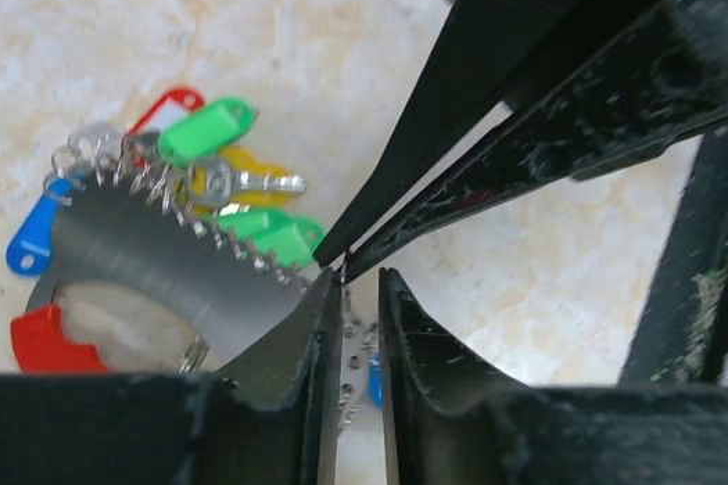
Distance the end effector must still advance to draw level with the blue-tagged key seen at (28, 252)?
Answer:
That'd be 1.8 in.
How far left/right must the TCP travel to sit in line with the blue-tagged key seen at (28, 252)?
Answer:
For the blue-tagged key seen at (28, 252): 5.4 in left.
